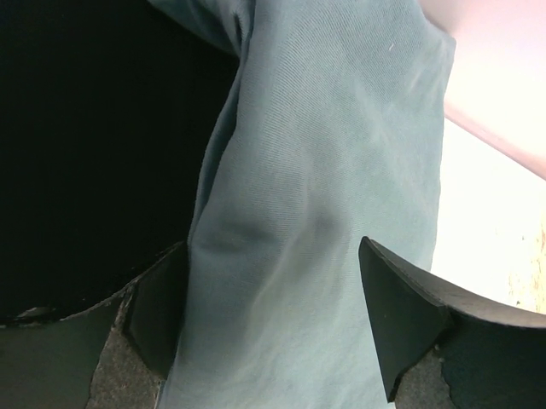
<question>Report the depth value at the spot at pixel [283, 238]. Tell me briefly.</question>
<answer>Depth: 12.1 cm.</answer>
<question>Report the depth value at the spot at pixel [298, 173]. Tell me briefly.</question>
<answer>Depth: 12.4 cm.</answer>
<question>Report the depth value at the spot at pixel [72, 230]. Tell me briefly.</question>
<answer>Depth: 13.5 cm.</answer>
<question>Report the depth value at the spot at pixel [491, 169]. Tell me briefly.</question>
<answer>Depth: 38.3 cm.</answer>
